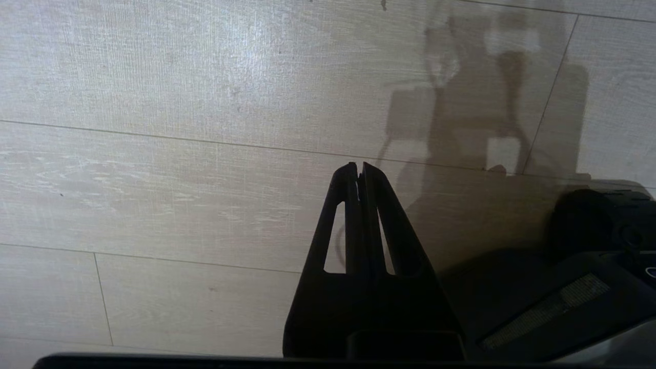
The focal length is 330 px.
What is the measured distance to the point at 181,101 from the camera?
16.53 inches

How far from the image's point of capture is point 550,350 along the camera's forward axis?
0.261 m

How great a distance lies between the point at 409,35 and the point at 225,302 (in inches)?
18.84

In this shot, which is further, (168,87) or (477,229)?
(477,229)

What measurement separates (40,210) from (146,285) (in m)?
0.187

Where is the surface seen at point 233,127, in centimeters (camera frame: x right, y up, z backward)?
(-12.4, 7.7, -43.1)

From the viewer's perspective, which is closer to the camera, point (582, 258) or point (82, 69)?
point (582, 258)

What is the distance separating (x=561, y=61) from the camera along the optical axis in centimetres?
39.5

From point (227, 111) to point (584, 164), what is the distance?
47.6 centimetres

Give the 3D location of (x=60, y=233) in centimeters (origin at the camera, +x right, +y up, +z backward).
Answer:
(-41.2, -7.2, -50.2)

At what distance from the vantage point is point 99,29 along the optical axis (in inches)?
15.32

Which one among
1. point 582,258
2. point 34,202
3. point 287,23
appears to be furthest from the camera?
point 34,202

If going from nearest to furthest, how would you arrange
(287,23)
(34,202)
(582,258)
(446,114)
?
(582,258)
(287,23)
(446,114)
(34,202)

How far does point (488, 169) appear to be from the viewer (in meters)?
0.449

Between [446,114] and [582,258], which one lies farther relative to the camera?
[446,114]

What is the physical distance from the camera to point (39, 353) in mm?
599

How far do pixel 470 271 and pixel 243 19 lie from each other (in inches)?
18.08

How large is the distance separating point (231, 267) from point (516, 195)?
432mm

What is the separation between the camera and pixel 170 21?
0.385m

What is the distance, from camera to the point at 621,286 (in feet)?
0.845

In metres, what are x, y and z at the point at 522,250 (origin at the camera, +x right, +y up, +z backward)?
(0.288, -0.095, -0.495)

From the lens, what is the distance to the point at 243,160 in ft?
1.470

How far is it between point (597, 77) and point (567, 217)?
0.176 metres
